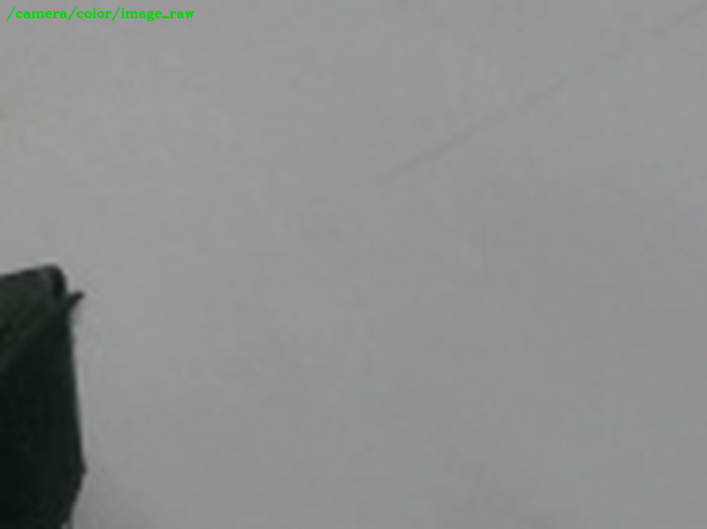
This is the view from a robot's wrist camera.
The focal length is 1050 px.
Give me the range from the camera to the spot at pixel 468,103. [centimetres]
About 24.6 cm.
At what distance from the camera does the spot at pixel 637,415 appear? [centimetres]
About 18.6 cm.
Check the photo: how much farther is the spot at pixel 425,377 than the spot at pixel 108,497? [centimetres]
About 3.4 cm.
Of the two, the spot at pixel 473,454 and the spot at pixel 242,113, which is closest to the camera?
The spot at pixel 473,454.
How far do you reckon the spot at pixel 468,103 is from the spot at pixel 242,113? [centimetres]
About 5.8 cm.
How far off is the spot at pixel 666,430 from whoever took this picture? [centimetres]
About 18.5 cm.
